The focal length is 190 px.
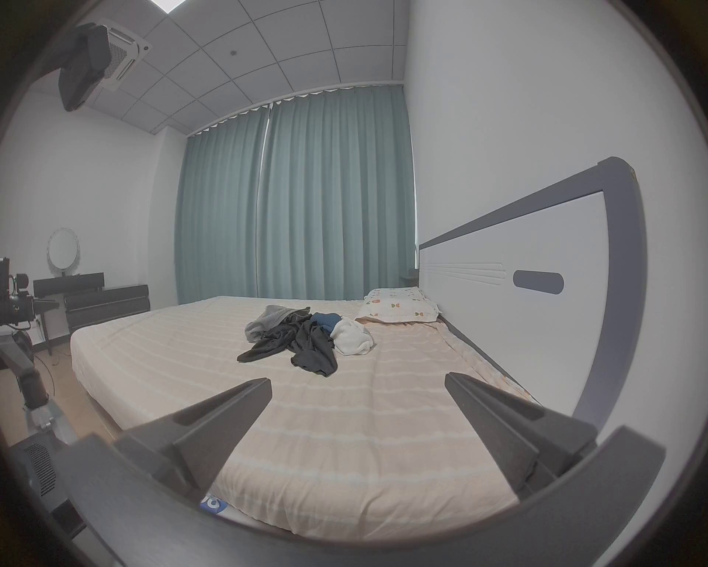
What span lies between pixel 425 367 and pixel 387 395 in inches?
6.82

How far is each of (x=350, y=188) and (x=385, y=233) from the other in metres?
0.578

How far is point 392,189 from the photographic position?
1.774 meters

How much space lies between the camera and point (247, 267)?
201.3 centimetres

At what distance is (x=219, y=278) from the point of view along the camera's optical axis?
210.3cm

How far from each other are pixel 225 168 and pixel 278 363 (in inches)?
104.54

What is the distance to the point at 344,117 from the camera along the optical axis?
68.33 inches

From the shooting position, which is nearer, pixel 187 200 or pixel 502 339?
pixel 502 339

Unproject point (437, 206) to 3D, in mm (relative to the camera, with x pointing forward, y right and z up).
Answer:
(1033, 502, 460)

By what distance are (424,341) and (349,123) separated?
2278mm

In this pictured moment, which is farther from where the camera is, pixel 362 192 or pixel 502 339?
pixel 362 192

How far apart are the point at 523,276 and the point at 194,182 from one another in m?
3.500

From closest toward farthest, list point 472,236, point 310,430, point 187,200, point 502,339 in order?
point 310,430 → point 502,339 → point 472,236 → point 187,200

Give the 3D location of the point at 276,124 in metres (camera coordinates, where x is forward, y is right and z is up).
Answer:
(1.821, -0.947, 1.952)

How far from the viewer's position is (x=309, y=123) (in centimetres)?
178.6

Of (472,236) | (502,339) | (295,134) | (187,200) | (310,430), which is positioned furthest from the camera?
(187,200)

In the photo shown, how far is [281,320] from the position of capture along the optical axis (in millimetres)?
753

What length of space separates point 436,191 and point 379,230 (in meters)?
0.848

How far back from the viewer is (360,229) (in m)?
1.848

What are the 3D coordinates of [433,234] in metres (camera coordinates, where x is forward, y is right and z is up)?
(1.149, 0.514, 0.313)

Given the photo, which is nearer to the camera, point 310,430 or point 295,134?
point 310,430

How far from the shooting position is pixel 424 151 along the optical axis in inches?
48.61

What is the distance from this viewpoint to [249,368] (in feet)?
1.649
